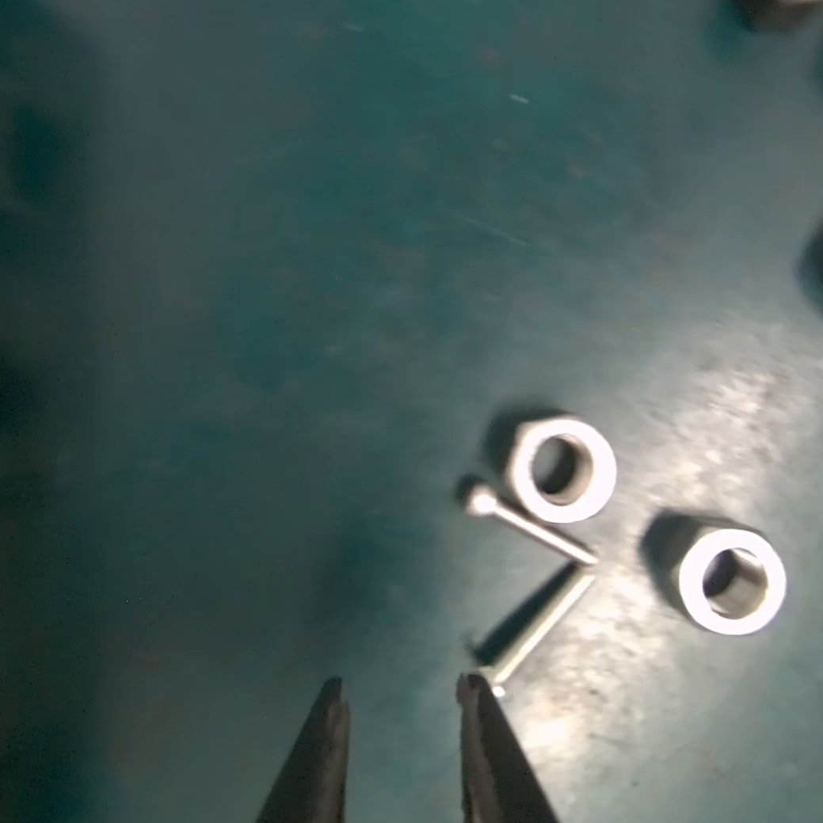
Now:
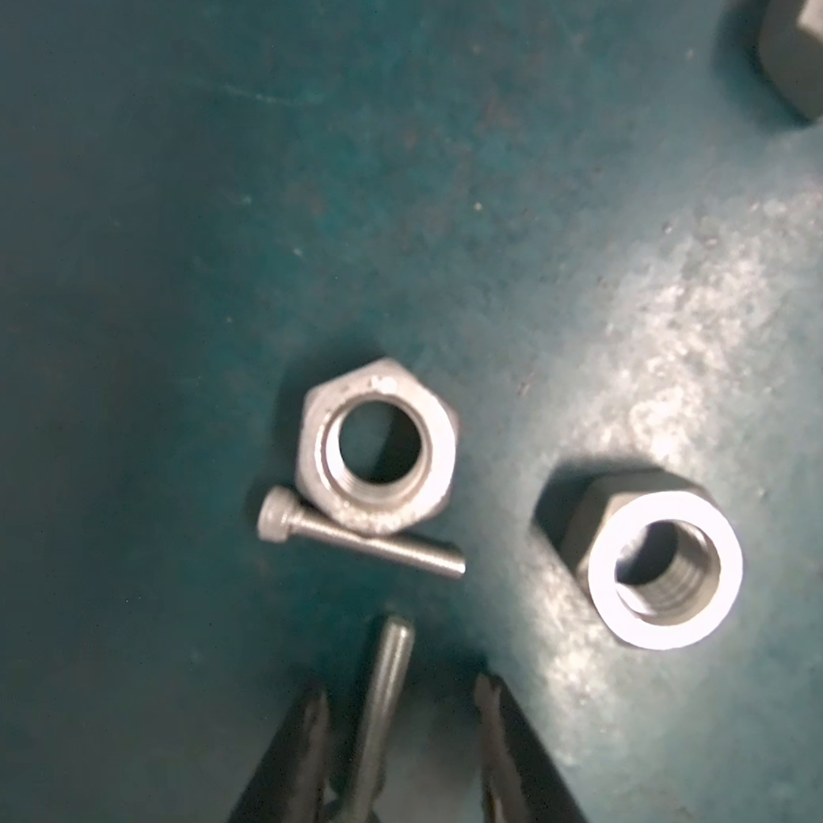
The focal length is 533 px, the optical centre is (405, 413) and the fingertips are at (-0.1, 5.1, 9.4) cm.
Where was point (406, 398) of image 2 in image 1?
[584, 439]
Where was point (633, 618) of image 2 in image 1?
[707, 609]
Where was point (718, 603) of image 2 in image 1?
[764, 610]
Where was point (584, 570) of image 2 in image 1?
[675, 575]
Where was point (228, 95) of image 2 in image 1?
[493, 234]
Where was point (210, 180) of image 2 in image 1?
[473, 283]
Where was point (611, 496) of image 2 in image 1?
[700, 527]
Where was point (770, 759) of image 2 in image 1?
[782, 743]
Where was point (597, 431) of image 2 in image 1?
[692, 487]
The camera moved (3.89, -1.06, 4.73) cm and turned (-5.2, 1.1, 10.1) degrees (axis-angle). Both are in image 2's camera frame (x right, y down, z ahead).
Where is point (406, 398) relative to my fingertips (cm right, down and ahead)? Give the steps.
In image 1: (584, 439)
Lens distortion: small
Corrected for the turn = (584, 439) rotated by (5.2, -1.1, -10.1) degrees = (571, 360)
Disparity in x = 571 − 406 = 165 px
Pixels from centre = 571 − 405 = 166 px
Depth = (focal length × move right − pixels from centre × move ahead) ÷ disparity = (533 × 3.89 − 166 × 4.73) ÷ 165 = (2073.37 − 785.18) ÷ 165 = 1288.19 ÷ 165 = 7.8 cm
Right of the camera = (x − centre x) × depth ÷ focal length = (406 − 405) × 7.8 ÷ 533 = 0.0 cm
Down from the camera = (y − centre y) × depth ÷ focal length = (398 − 413) × 7.8 ÷ 533 = -0.2 cm
From the fingertips = (right, down, depth) − fingertips = (0.0, -0.2, 7.8) − (-0.1, 5.1, 9.4) = (0.1, -5.3, -1.6) cm
Between the fingers? no
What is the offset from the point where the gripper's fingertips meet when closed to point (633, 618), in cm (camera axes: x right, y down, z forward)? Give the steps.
In image 1: (707, 609)
Lens distortion: small
Corrected for the turn = (707, 609) rotated by (5.2, -1.1, -10.1) degrees = (711, 502)
Disparity in y = 502 − 618 = -116 px
Pixels from centre = 502 − 413 = 89 px
Depth = (focal length × move down − pixels from centre × move ahead) ÷ disparity = (533 × (-1.06) − 89 × 4.73) ÷ (-116) = (-564.98 − 420.97) ÷ (-116) = -985.95 ÷ (-116) = 8.5 cm
Right of the camera ≈ 3.7 cm
Down from the camera ≈ 3.1 cm
From the fingertips = (right, down, depth) − fingertips = (3.7, 3.1, 8.5) − (-0.1, 5.1, 9.4) = (3.8, -2.0, -0.9) cm
Between the fingers? no
